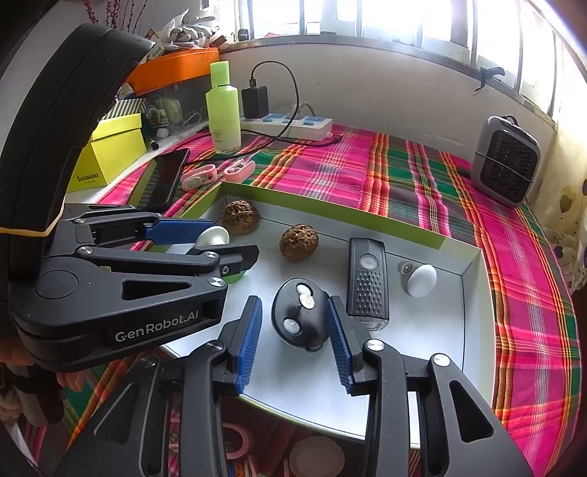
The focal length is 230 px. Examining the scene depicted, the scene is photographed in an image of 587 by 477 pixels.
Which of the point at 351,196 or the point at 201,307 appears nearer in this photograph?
the point at 201,307

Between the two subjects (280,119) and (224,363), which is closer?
(224,363)

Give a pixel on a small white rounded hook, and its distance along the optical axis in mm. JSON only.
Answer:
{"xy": [421, 280], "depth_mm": 137}

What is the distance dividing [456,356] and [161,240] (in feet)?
0.720

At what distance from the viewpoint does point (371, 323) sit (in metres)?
0.123

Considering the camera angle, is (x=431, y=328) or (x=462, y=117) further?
(x=462, y=117)

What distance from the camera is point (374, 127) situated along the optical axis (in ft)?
1.529

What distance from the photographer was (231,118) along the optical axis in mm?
296

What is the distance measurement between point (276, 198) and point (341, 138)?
0.257 m

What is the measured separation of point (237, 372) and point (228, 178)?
228 millimetres

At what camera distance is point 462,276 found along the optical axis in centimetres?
15.4

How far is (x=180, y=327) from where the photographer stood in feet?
0.223

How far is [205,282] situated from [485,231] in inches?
11.66

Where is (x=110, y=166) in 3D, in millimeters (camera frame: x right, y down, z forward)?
(-346, -152, 306)

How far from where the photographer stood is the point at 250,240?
19.3 centimetres

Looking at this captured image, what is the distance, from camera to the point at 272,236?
0.194 meters

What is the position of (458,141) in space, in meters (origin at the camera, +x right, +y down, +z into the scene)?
(0.403, -0.254, 0.390)

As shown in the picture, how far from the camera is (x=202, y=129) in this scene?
0.464 m
